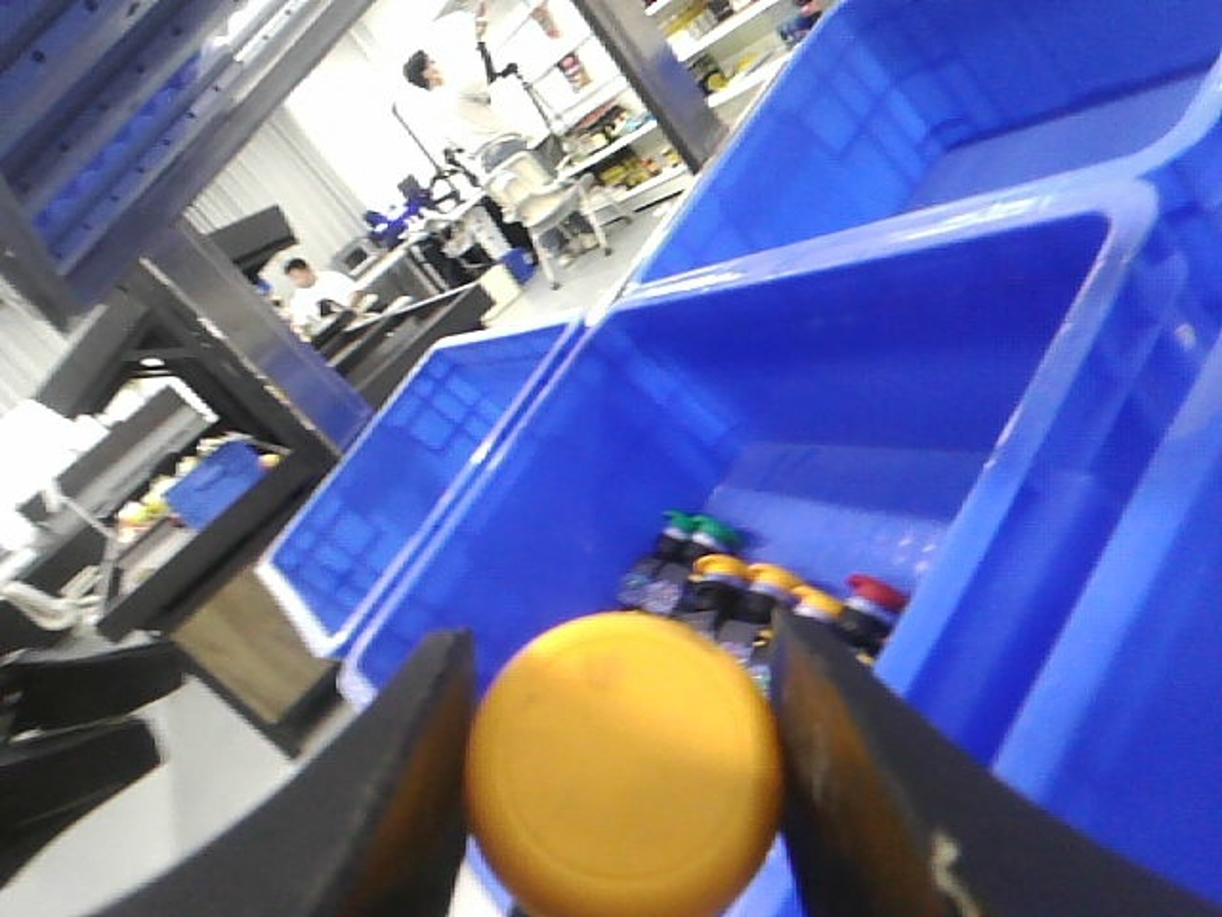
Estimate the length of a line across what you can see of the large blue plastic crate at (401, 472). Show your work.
Real span ≈ 31.2 cm
Edge pixels: (291, 616), (506, 333)
Span in the image = sqrt((506 - 291)^2 + (616 - 333)^2) = 355 px
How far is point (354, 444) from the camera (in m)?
1.05
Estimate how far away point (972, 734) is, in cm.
27.5
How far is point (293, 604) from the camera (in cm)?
79.0
